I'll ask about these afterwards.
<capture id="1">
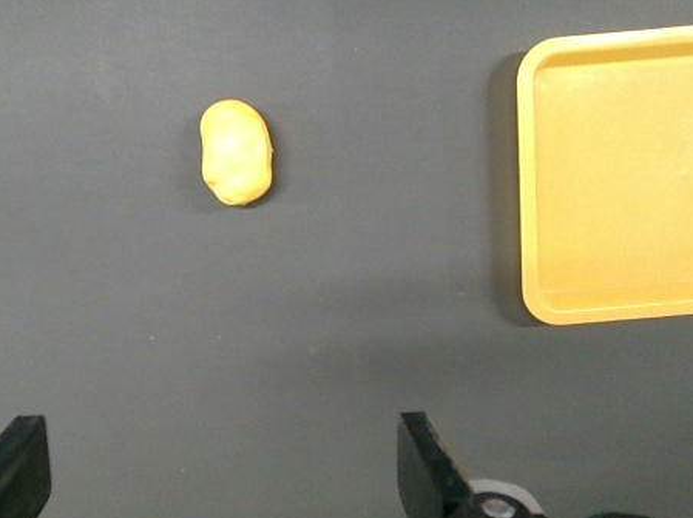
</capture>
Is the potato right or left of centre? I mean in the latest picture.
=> left
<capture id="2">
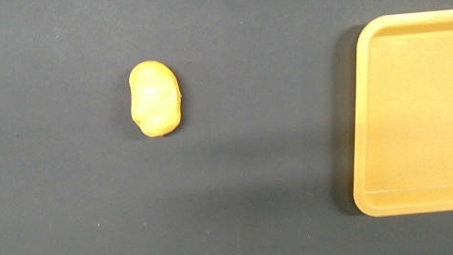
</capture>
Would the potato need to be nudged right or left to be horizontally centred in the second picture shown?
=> right
